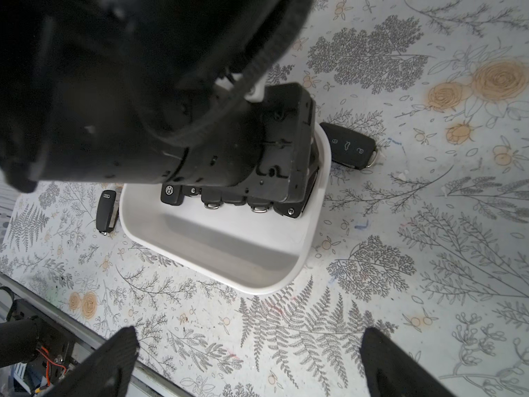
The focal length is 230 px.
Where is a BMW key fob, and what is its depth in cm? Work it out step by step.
Location: (109, 199)
Edges: (104, 234), (110, 190)
Size in pixels = √((110 - 104)² + (234 - 190)²) = 44 px
Actual size ≈ 6.8 cm
Depth = focal length × actual size / size in pixels = 230 × 6.8 / 44 = 35.5 cm
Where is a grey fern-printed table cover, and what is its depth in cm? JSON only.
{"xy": [446, 258], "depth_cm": 20.5}
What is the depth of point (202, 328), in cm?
28.9
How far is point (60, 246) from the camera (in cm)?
44.4
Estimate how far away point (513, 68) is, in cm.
21.1
